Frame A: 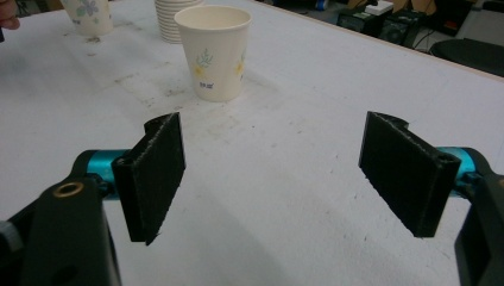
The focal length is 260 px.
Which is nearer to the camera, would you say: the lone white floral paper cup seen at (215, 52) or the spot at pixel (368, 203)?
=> the spot at pixel (368, 203)
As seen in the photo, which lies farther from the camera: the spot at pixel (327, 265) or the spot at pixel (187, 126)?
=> the spot at pixel (187, 126)
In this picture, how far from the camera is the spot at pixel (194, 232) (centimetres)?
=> 17.1 cm
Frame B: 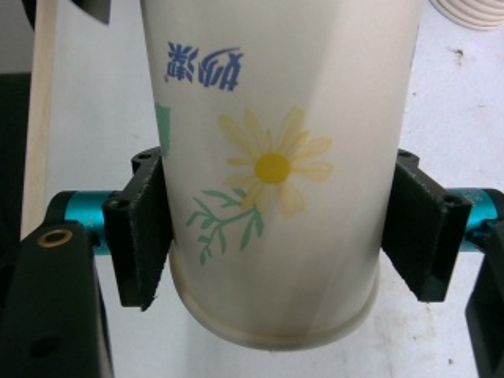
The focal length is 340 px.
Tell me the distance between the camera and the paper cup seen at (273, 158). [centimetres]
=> 7.0 cm
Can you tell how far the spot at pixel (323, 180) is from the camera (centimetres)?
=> 7.3 cm
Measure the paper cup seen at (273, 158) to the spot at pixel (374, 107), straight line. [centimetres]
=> 2.3 cm
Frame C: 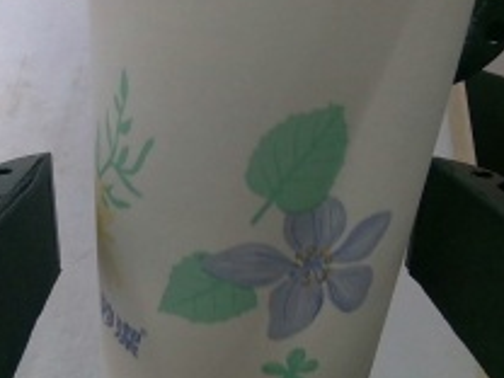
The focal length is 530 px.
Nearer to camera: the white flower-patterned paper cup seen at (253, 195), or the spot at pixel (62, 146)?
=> the white flower-patterned paper cup seen at (253, 195)
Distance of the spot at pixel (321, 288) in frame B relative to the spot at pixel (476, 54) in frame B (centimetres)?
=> 23.6 cm
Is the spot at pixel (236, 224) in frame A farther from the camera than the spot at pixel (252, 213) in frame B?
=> yes
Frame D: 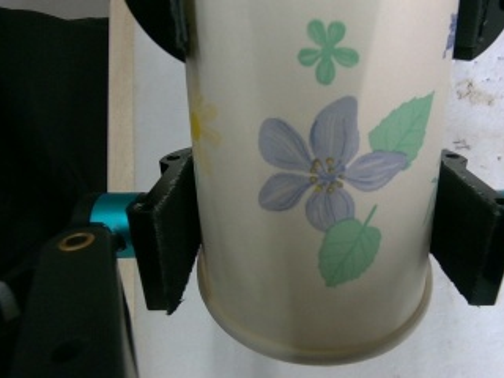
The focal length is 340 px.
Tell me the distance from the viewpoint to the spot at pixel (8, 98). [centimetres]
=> 27.5 cm
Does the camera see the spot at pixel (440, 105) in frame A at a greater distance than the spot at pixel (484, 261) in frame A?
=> yes
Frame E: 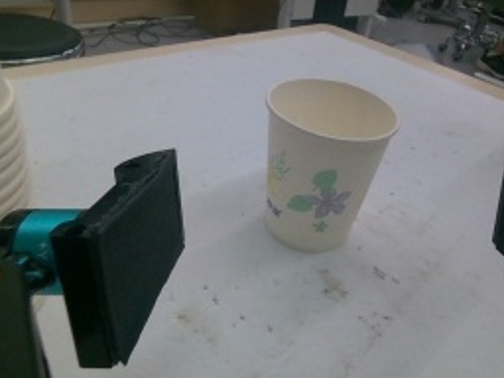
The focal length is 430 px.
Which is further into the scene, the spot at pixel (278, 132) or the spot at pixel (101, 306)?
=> the spot at pixel (278, 132)
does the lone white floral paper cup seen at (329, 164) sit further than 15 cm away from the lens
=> yes
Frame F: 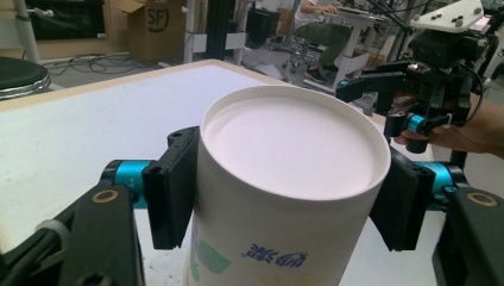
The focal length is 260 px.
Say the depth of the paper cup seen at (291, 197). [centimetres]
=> 6.4 cm
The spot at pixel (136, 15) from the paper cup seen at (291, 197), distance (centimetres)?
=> 266.5 cm
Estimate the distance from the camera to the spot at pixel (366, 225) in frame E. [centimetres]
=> 27.0 cm
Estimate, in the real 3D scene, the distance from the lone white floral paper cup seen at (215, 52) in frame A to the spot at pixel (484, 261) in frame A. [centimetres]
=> 22.6 cm
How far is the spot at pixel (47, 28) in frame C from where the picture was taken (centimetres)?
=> 20.8 cm
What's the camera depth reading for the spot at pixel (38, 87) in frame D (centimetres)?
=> 28.3 cm
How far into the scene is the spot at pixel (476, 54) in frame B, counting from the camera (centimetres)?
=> 23.7 cm
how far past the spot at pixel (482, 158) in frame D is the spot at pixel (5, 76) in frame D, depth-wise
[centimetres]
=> 11.4 cm
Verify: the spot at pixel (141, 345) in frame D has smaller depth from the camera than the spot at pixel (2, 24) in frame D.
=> yes
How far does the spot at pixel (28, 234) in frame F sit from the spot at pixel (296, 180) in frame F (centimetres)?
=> 22.3 cm
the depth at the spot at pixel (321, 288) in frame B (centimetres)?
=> 8.6 cm
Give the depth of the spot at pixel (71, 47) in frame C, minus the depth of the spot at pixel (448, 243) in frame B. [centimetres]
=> 12.6 cm
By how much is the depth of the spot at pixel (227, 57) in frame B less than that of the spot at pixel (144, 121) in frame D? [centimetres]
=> 10.5 cm
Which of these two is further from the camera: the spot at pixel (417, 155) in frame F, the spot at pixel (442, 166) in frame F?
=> the spot at pixel (417, 155) in frame F
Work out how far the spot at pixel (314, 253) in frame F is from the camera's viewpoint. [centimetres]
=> 7.4 cm
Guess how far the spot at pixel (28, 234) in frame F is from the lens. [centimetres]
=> 19.1 cm
